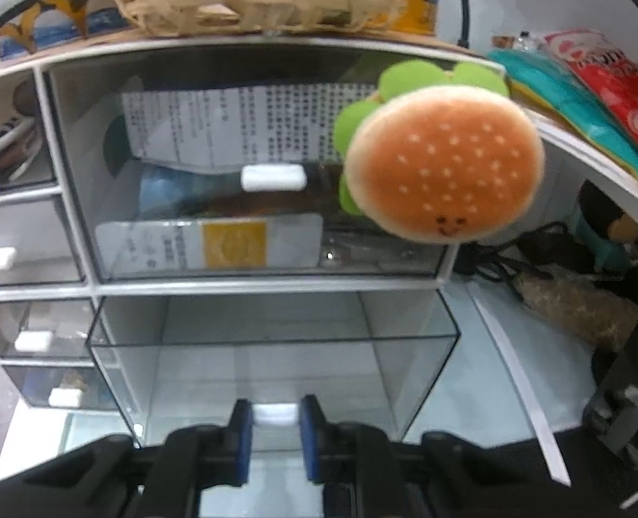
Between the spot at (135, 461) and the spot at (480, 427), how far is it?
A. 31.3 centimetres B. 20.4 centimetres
B. 20.4 centimetres
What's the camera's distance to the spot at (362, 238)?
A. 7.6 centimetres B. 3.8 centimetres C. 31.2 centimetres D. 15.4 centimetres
D. 15.4 centimetres
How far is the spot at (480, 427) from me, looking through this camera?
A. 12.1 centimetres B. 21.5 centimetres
B. 21.5 centimetres
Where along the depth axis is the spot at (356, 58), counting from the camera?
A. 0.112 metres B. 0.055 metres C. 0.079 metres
A. 0.112 metres
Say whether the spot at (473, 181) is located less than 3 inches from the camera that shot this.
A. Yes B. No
B. No
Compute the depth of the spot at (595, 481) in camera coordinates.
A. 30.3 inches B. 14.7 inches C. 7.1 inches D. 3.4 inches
C. 7.1 inches
